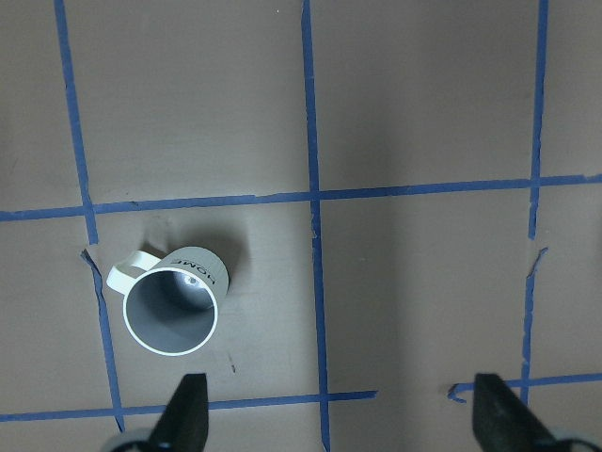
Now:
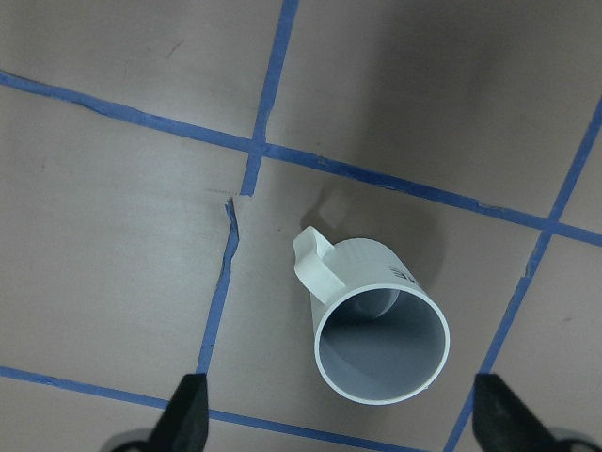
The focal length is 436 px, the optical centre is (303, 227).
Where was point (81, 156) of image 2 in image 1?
out of view
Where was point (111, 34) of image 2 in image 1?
out of view
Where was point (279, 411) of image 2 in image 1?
hidden
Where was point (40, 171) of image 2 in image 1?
out of view
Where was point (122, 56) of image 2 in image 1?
out of view
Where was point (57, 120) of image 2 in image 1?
out of view
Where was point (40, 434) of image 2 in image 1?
out of view
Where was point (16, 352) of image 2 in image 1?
out of view
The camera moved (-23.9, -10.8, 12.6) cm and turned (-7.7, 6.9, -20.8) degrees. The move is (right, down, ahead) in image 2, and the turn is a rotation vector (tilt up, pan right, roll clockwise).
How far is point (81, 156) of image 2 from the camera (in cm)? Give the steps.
Same point in image 1: out of view, so can't triangulate
Estimated depth ≈ 29.1 cm
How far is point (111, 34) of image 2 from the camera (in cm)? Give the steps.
Same point in image 1: out of view, so can't triangulate
Estimated depth ≈ 26.8 cm
